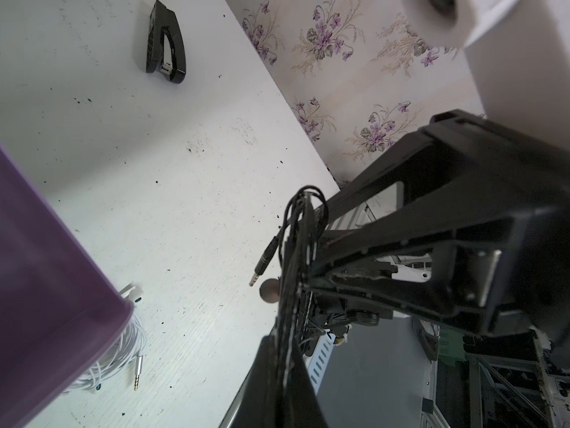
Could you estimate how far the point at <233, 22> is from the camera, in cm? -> About 48.0 cm from the camera.
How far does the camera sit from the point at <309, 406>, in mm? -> Roughly 62 mm.
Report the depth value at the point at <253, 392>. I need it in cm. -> 6.6 cm or so.
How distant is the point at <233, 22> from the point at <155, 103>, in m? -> Best guess: 0.275 m.
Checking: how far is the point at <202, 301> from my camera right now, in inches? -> 12.4 in from the camera.
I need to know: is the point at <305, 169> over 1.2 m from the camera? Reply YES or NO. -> NO.
